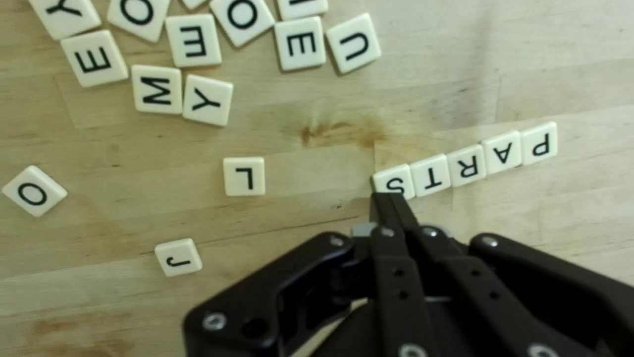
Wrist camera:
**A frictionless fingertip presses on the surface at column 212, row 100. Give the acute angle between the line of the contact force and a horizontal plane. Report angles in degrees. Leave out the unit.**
89

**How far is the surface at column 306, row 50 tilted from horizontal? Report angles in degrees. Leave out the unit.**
0

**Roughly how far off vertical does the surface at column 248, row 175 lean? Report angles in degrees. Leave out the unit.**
88

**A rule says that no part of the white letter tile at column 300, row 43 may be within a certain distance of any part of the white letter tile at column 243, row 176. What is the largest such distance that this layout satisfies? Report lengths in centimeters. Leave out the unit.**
4.1

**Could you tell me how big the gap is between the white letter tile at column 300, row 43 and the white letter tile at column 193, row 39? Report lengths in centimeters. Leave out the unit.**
2.3

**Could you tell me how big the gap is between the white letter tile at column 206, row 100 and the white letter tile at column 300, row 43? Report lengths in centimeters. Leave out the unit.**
2.2

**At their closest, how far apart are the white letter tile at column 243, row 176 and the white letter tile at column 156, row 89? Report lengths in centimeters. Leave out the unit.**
2.8

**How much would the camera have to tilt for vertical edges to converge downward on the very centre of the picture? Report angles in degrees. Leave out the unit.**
26

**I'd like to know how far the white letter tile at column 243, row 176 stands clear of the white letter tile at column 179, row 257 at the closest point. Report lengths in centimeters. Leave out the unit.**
3.3

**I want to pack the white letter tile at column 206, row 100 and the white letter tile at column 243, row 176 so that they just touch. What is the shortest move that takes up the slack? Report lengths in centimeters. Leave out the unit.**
1.6

